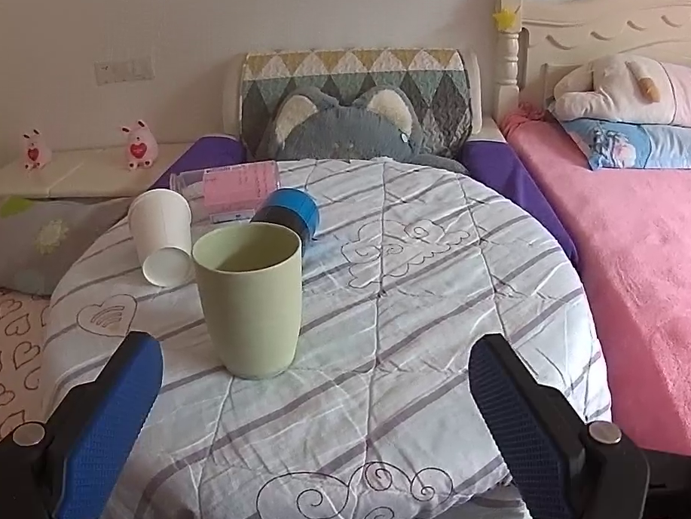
the pale green cup at (227, 274) width estimate:
69 millimeters
the pale green cup at (227, 274) end-to-end length:
118 millimeters
the white paper cup at (160, 213) vs the striped quilt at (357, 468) nearer camera:
the striped quilt
